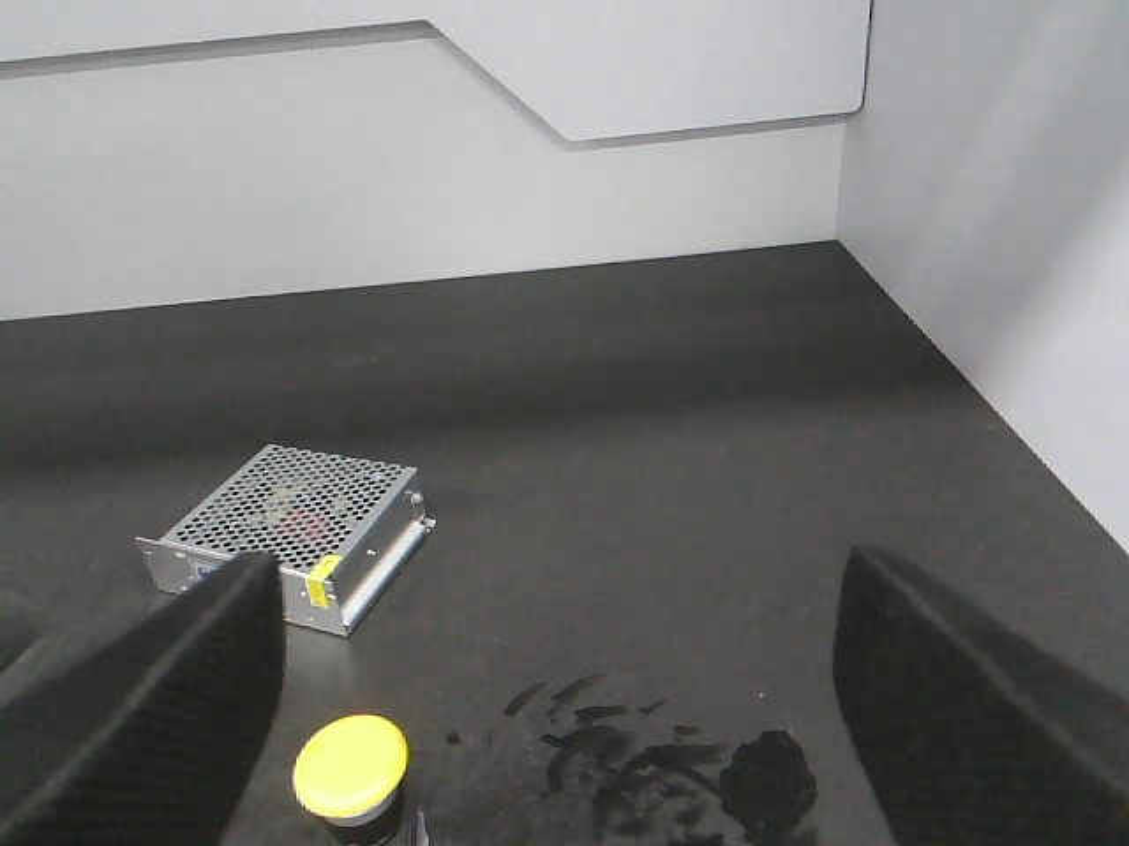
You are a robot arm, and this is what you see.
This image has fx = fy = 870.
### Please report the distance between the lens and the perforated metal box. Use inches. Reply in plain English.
Looks like 19 inches.

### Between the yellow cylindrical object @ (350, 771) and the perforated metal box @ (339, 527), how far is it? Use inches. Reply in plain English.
They're about 8 inches apart.

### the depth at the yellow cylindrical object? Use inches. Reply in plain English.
Roughly 12 inches.

